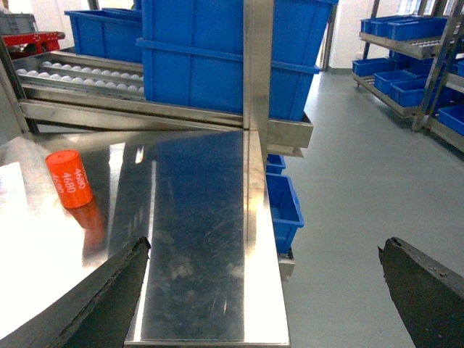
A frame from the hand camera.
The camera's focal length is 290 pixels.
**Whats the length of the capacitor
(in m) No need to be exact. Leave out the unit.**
0.09

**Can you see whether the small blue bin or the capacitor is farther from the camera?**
small blue bin

